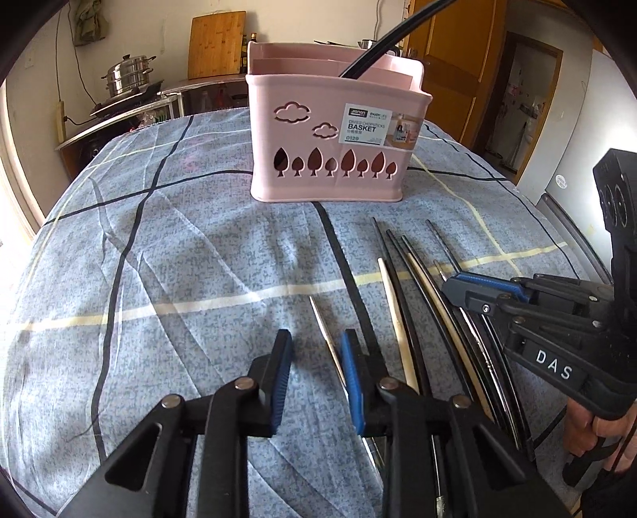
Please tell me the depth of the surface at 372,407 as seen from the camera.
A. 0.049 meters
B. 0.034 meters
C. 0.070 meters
C. 0.070 meters
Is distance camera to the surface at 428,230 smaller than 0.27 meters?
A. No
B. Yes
B. Yes
